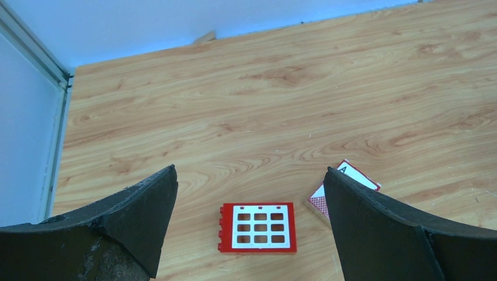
Given the gripper's current pointing direction, how far ahead of the fingertips is the card pack @ (317, 203)? About 0.077 meters.
how far left-right is the card pack @ (317, 203) relative to the hand Right by 0.092 meters.
